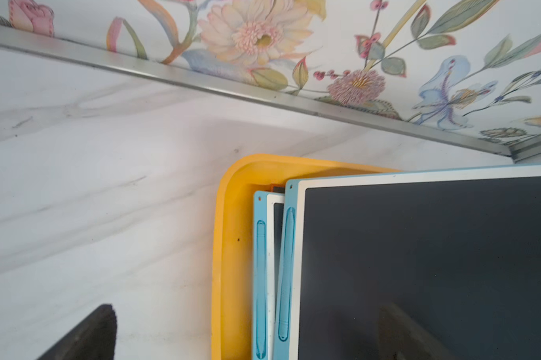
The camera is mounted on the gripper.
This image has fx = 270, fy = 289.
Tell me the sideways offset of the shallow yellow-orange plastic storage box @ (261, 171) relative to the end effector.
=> Right by 1.4 cm.
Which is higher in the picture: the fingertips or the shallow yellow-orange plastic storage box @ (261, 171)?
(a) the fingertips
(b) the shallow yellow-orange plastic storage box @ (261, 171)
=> b
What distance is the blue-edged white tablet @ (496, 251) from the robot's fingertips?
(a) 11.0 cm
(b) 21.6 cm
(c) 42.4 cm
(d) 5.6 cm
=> b
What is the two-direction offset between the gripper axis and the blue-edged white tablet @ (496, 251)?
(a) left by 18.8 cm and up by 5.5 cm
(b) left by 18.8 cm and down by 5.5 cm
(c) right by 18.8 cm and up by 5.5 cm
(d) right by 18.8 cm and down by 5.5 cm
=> d
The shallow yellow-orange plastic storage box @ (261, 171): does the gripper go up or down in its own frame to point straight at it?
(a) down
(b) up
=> a
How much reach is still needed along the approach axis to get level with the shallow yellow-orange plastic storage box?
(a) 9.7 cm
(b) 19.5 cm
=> b
